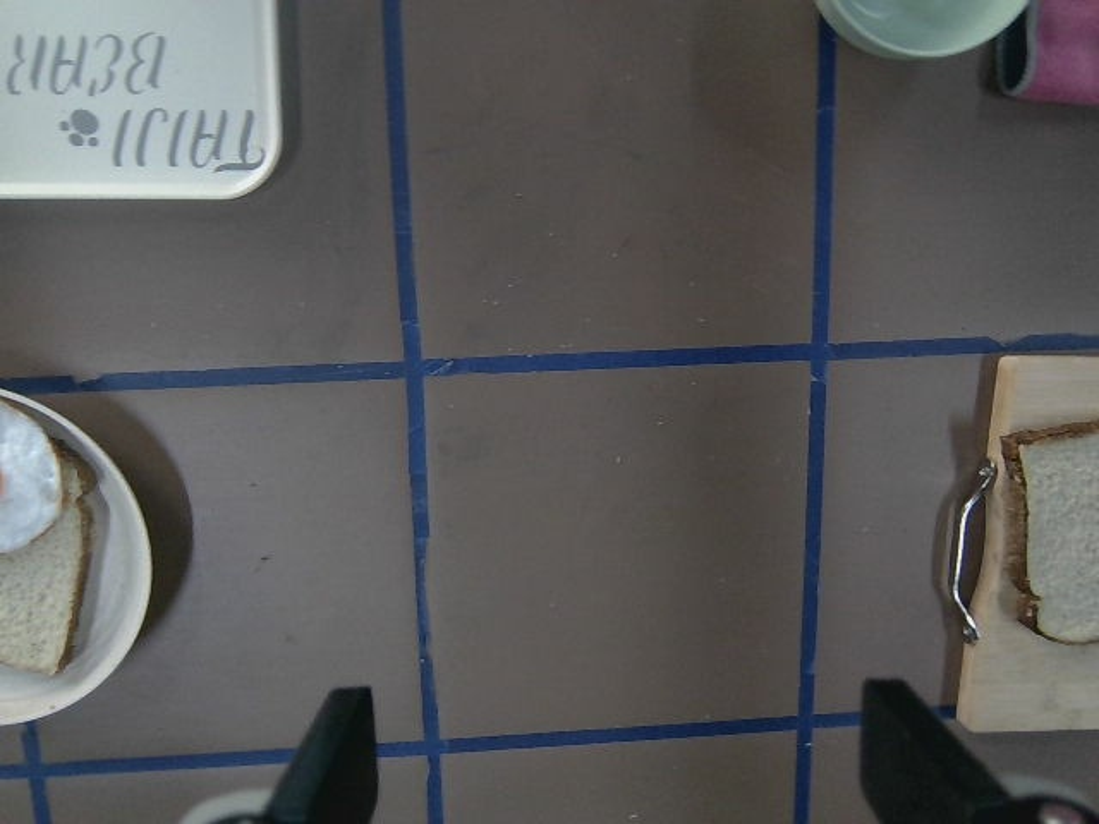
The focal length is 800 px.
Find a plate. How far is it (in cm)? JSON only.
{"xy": [121, 574], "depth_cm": 46.7}
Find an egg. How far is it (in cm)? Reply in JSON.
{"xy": [28, 459], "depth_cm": 43.3}
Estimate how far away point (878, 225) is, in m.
0.461
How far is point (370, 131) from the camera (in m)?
0.436
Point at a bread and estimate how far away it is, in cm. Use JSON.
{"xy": [43, 575], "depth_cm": 45.3}
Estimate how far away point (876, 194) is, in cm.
45.8
